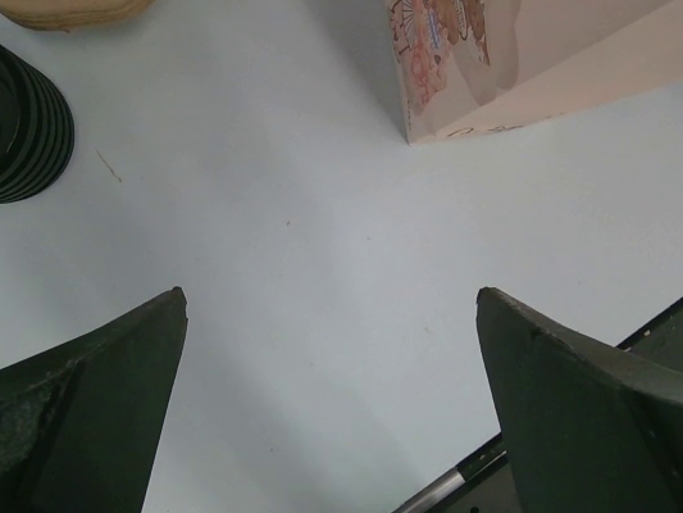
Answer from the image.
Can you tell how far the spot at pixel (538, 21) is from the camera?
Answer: Estimated at 150 millimeters.
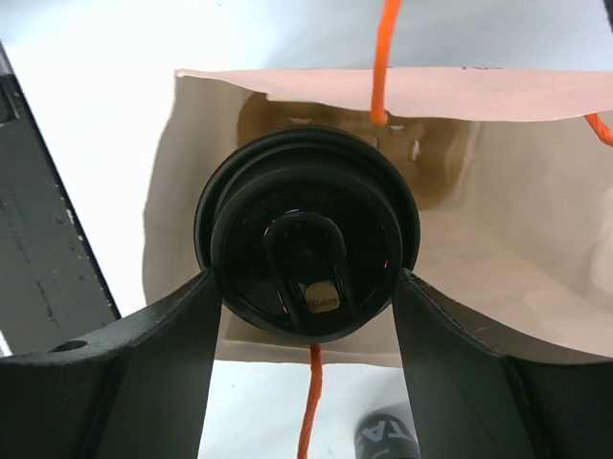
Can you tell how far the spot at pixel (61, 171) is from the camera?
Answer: Estimated at 386 millimeters.
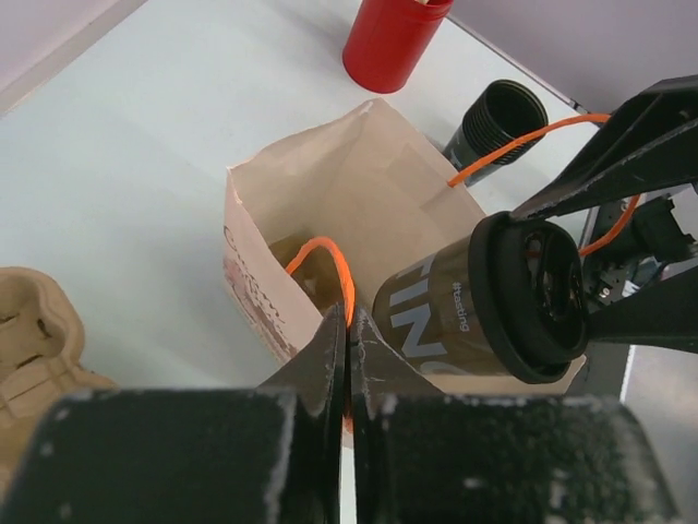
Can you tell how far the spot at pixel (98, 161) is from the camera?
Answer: Estimated at 475 millimeters.
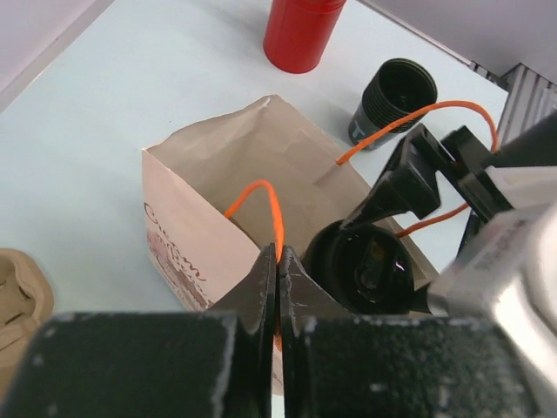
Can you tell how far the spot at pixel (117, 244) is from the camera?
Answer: Estimated at 457 millimeters.
